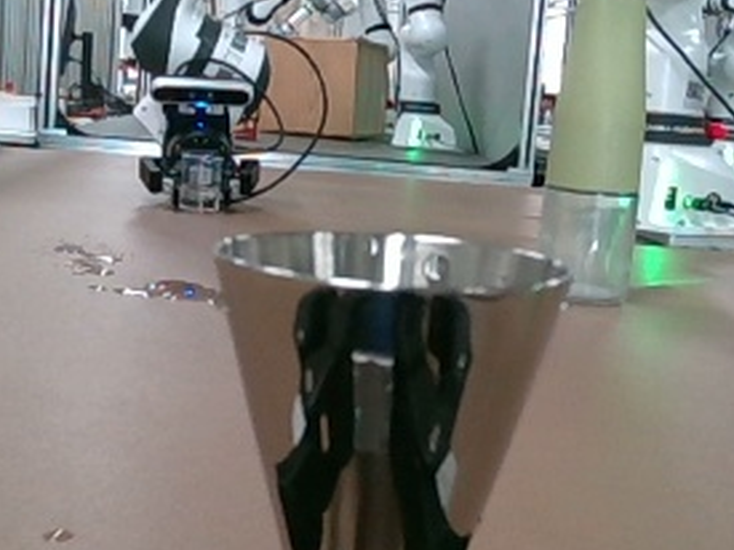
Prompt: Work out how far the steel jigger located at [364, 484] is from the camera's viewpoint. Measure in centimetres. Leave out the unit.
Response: 12.2

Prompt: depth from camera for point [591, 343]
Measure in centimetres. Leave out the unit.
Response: 63.6

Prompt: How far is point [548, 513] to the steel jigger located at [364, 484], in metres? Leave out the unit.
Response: 0.255

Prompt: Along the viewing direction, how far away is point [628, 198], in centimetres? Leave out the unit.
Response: 76.7

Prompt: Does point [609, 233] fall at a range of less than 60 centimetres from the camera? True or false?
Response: False.

